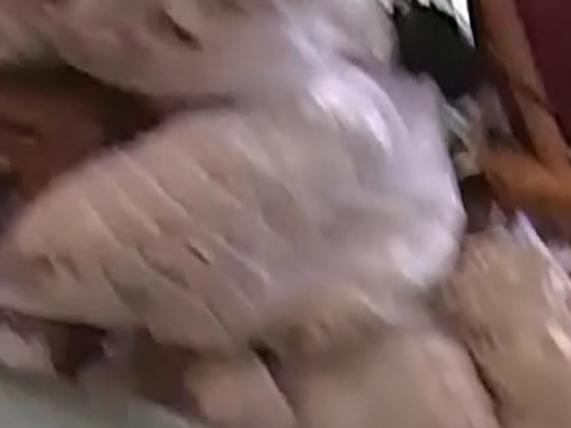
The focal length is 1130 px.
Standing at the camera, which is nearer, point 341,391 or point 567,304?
point 341,391

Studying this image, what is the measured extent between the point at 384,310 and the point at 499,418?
0.176 meters

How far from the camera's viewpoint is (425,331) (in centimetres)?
120.7

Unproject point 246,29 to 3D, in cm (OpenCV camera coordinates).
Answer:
(-3.7, -17.4, 107.7)

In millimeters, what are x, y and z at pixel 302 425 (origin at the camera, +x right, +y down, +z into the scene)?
(18, 223, 1172)

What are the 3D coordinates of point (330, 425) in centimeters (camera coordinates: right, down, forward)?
(4.6, 21.7, 114.5)

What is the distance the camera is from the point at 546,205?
5.190 ft

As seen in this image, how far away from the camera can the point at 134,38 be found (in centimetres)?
112.7

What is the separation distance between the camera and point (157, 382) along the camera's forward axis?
47.76 inches

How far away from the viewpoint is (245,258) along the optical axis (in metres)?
1.108

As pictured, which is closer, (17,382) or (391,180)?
(17,382)

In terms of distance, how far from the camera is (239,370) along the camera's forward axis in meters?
1.173

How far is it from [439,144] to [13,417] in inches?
21.80

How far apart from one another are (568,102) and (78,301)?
88.9 centimetres

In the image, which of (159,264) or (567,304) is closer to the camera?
(159,264)

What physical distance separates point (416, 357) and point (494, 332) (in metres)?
0.120

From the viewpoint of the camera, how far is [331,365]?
1.159m

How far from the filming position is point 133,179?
3.408 feet

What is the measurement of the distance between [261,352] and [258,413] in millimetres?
90

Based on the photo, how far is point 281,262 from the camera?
1.139m

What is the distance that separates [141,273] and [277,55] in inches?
9.77
